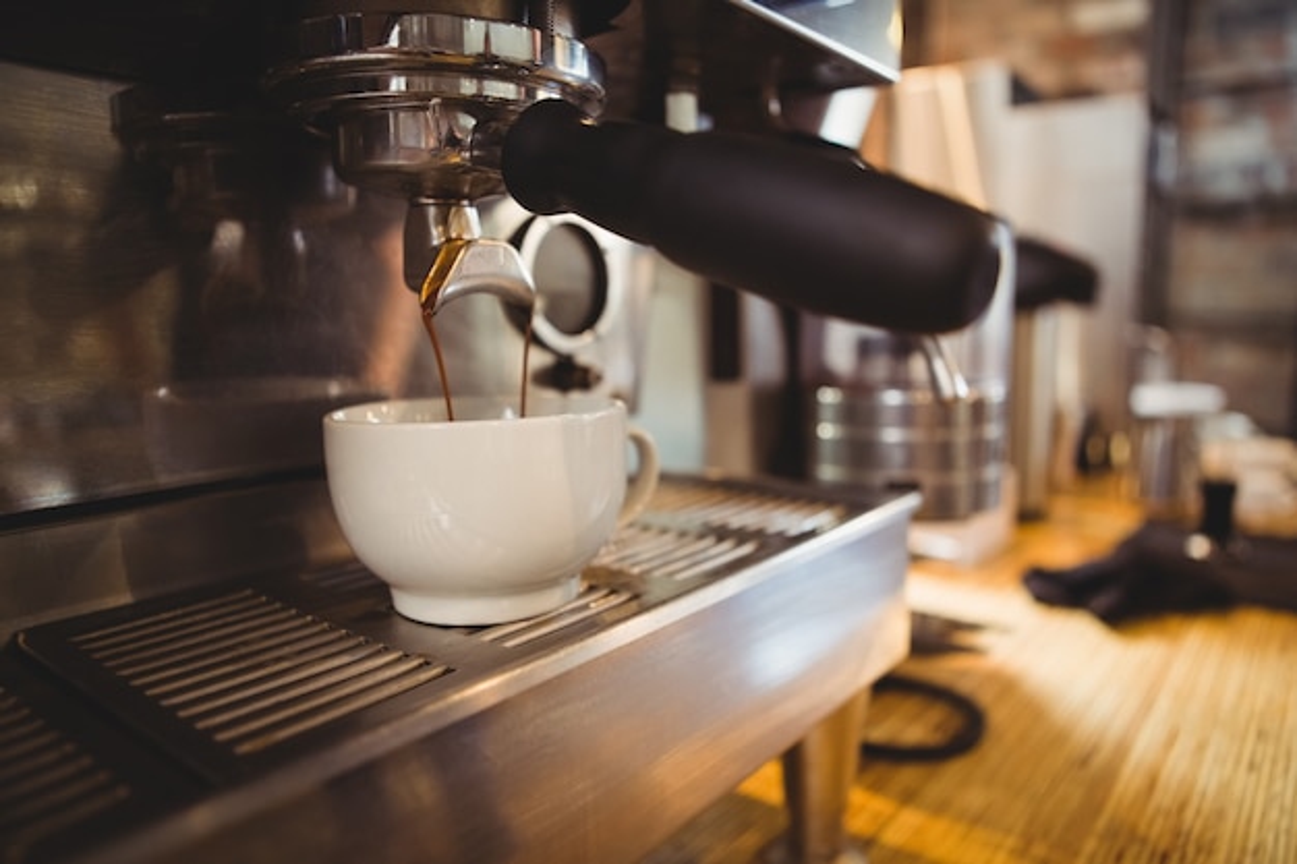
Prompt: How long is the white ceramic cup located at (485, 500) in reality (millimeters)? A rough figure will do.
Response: 96

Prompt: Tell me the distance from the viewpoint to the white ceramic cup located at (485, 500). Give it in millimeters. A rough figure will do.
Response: 357

